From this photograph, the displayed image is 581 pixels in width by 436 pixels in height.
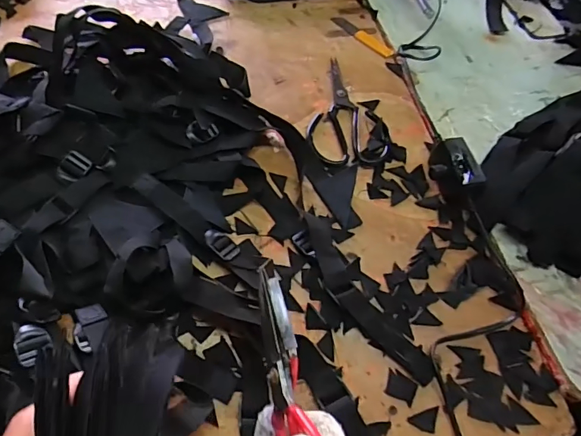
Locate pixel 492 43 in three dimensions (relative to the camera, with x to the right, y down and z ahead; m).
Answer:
(0.282, -0.249, 0.688)

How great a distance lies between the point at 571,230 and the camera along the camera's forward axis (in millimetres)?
503

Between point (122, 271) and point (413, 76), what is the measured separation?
46.2 centimetres

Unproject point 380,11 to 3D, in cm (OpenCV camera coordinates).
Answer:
(13.2, -31.1, 70.2)

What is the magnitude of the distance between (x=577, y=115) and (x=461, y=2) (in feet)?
0.986

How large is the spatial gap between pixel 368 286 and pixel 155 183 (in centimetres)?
25.6

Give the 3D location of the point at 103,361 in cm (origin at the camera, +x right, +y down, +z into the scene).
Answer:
(-11.6, 8.9, 27.4)

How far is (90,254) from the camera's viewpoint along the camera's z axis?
0.431 metres

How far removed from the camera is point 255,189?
540 mm

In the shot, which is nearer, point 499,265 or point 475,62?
point 499,265

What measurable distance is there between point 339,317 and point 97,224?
26.5 centimetres

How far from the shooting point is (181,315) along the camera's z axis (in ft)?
1.507

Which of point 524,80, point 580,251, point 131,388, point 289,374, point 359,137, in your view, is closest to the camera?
point 131,388

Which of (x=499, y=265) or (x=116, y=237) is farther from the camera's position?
(x=499, y=265)

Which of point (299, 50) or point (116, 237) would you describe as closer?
point (116, 237)

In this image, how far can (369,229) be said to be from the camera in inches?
20.85

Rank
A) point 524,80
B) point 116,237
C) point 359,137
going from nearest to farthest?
point 116,237, point 359,137, point 524,80

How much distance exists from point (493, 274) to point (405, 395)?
16.0cm

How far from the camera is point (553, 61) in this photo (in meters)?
0.674

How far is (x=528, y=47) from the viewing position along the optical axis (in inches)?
26.72

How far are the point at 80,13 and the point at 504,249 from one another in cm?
53.9

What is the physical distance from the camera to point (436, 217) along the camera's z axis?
0.544 m

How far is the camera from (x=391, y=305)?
494 millimetres
